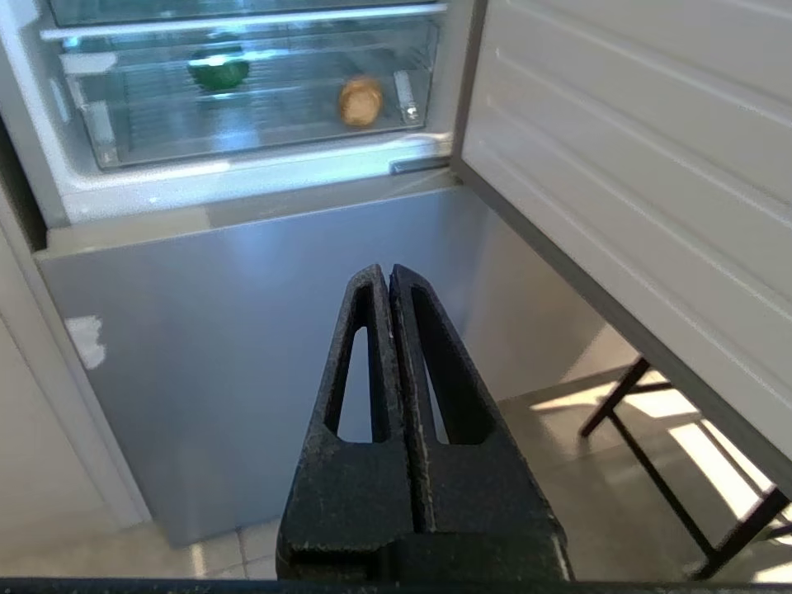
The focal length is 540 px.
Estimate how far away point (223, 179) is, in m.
0.717
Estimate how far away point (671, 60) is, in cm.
40.8
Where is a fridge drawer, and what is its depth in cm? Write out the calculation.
Location: (225, 89)
Edges: (76, 104), (431, 75)
Size in the image = √((431 − 76)² + (104 − 75)²) = 356 px
True size ≈ 46.1 cm
Distance = focal length × true size ÷ size in the image = 540 × 46.1 ÷ 356 = 69.9 cm
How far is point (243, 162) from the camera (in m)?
0.717
